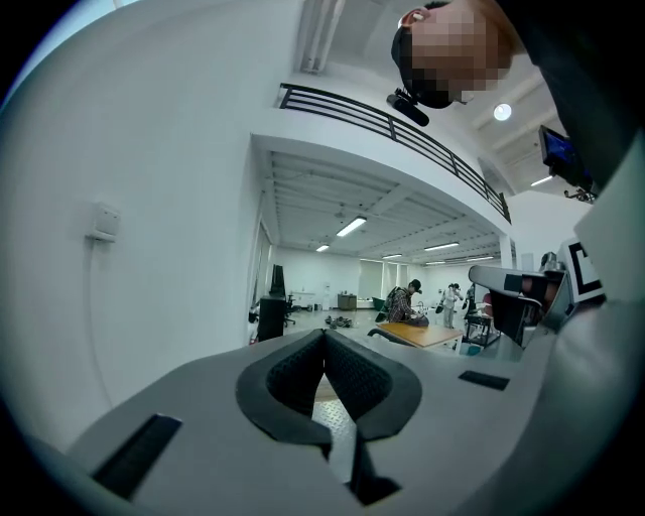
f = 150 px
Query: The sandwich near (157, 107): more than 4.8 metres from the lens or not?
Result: I can't tell, because I don't see any sandwich.
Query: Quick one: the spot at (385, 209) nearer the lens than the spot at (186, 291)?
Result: No.
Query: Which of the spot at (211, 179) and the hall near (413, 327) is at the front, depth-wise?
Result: The spot at (211, 179).
